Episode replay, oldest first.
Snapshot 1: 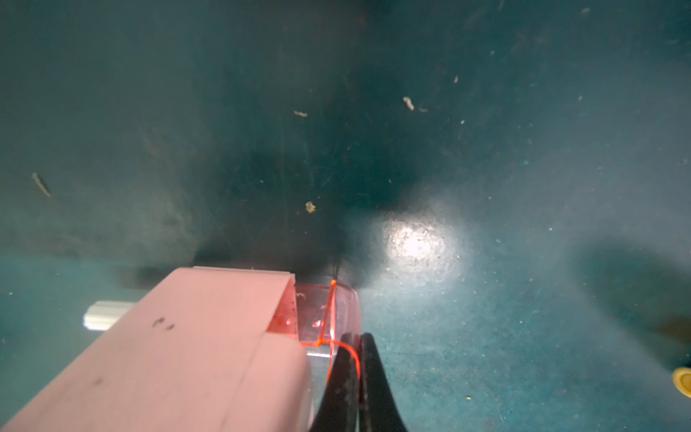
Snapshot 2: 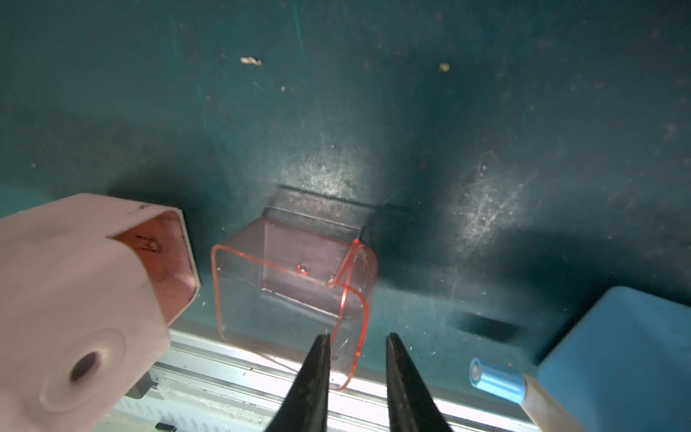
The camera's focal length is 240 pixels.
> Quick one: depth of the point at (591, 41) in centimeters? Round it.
7 cm.
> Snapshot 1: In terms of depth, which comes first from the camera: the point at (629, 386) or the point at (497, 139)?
The point at (497, 139).
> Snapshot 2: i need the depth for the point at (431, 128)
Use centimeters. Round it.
8 cm.
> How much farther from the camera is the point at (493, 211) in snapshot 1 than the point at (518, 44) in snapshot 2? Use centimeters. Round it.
2 cm.
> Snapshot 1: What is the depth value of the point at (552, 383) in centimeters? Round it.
13 cm.
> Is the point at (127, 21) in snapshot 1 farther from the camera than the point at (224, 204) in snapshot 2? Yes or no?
No.
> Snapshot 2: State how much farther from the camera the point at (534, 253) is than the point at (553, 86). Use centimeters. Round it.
2 cm.
